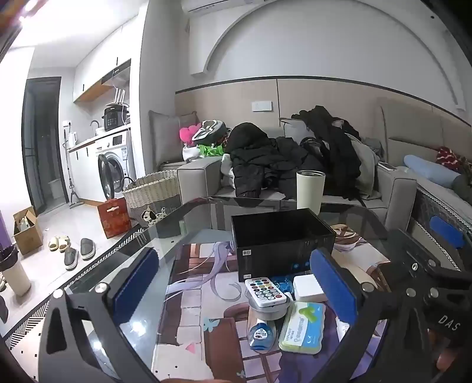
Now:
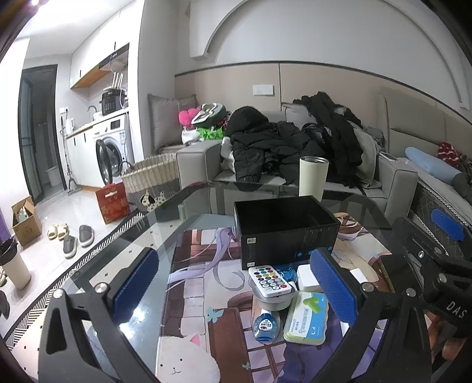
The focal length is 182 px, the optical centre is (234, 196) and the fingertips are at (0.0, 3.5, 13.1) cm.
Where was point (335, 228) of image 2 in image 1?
[331, 239]
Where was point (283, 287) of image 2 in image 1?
[278, 297]
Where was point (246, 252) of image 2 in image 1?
[242, 264]
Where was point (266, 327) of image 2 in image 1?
[261, 336]
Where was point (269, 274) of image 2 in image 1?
[265, 285]
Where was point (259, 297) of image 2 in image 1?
[255, 307]
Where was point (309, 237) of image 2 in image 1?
[304, 248]
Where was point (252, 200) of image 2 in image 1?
[249, 214]
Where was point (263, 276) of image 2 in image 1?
[259, 287]
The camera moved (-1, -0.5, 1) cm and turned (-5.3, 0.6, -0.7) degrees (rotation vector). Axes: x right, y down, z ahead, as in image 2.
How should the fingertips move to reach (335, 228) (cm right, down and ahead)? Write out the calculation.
Match in image 1: (331, 239)
Lens distortion: too large to triangulate
Estimated depth ≈ 27.7 cm
Right of the camera ≈ 17.6 cm
Down from the camera ≈ 5.6 cm
Offset = (right, down, depth) - fingertips = (17.6, 5.6, 27.7) - (0.0, 3.5, 13.1) = (17.6, 2.1, 14.6) cm
If I closed now, would that point be between the fingertips? no
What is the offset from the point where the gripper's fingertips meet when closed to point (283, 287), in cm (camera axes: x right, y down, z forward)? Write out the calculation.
Match in image 1: (278, 297)
Lens distortion: too large to triangulate
Estimated depth ≈ 21.3 cm
Right of the camera ≈ 6.5 cm
Down from the camera ≈ 12.2 cm
Offset = (right, down, depth) - fingertips = (6.5, 12.2, 21.3) - (0.0, 3.5, 13.1) = (6.5, 8.7, 8.2) cm
If I closed now, would that point be between the fingertips? no
